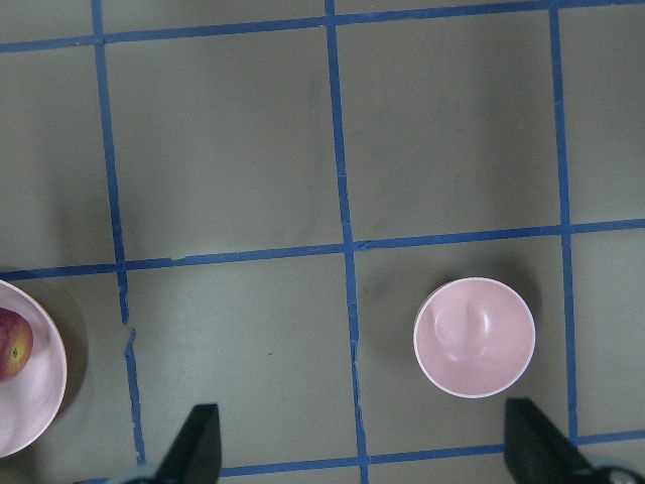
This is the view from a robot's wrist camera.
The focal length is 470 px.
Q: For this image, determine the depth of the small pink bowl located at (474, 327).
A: 50.9 cm
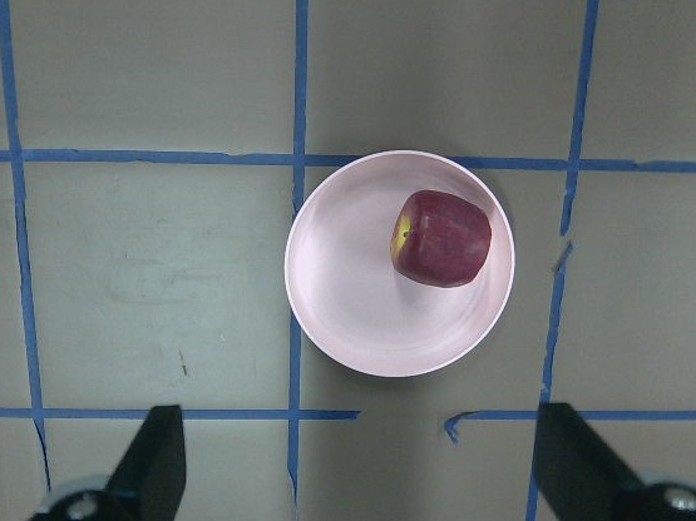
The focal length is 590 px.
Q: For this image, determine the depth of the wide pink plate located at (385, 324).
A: 53.2 cm
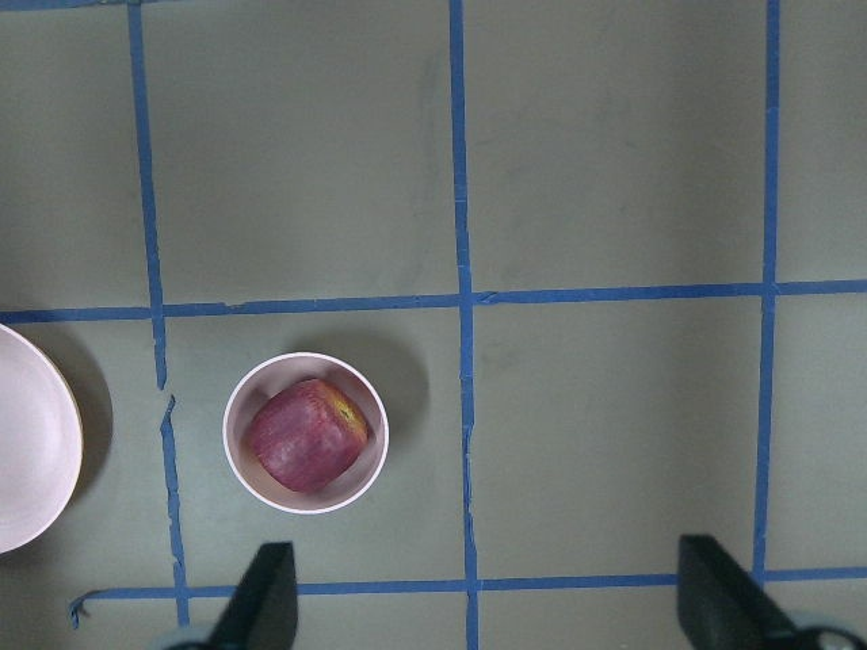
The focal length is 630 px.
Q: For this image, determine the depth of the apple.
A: 45.7 cm
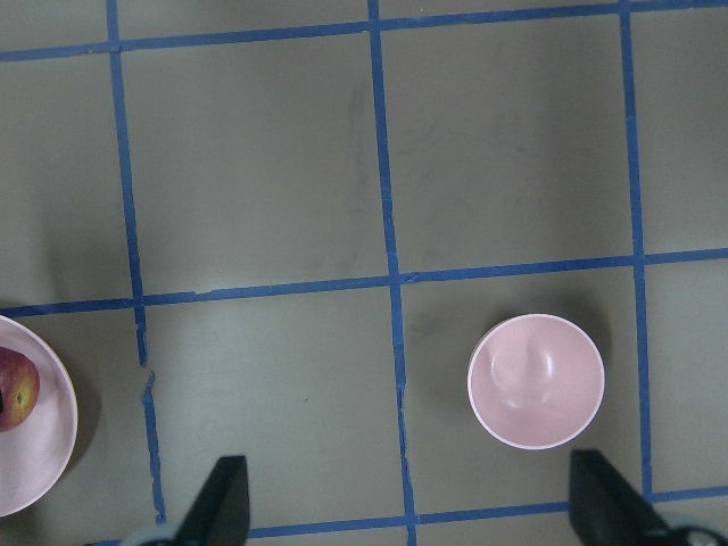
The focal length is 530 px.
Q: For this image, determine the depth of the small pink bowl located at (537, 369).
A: 51.0 cm
